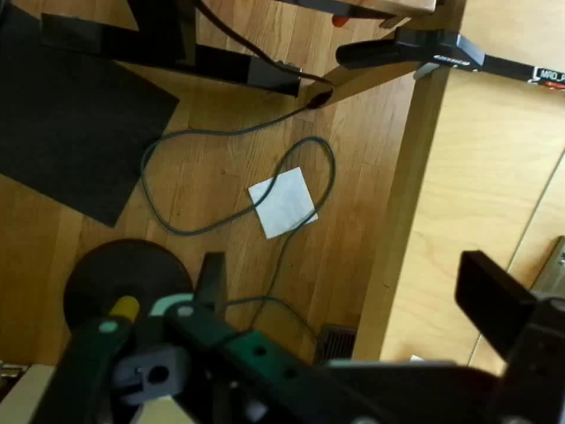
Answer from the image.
i need the depth for the black mat near (x=19, y=135)
(in millimeters)

1038 mm

Distance of the white sheet near (x=291, y=199) from the lens? (in millimeters)

1171 mm

Let me check the distance from the white sheet near (x=291, y=199) to the black mat near (x=19, y=135). (in millimeters)

704 mm

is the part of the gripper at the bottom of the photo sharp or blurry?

a bit blurry

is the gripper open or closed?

open

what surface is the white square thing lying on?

the wooden floor

